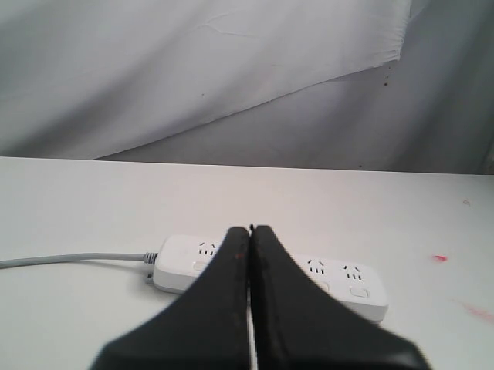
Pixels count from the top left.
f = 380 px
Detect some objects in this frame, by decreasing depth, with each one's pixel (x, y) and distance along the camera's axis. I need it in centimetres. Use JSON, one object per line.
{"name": "white cloth sheet", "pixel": [88, 79], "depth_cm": 67.7}
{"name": "white power strip", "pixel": [181, 259], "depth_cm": 39.8}

